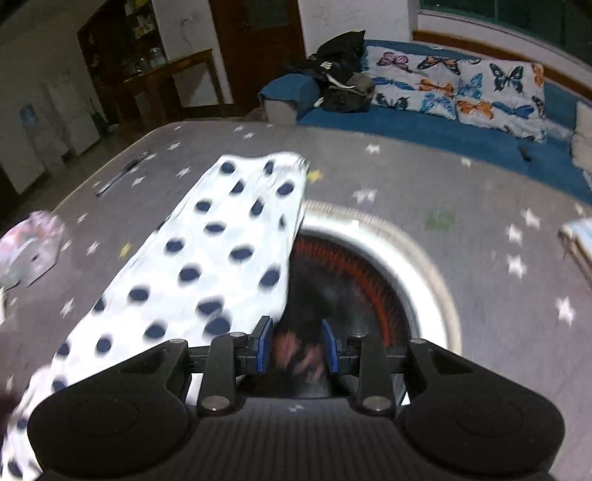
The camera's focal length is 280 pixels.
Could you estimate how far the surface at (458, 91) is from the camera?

The depth is 1.101 metres.

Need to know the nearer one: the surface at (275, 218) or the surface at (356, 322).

The surface at (356, 322), it seems.

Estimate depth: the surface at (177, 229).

Its depth is about 0.283 metres.

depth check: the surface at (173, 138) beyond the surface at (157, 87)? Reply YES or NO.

NO

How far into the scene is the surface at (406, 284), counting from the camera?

It's 0.203 metres away.

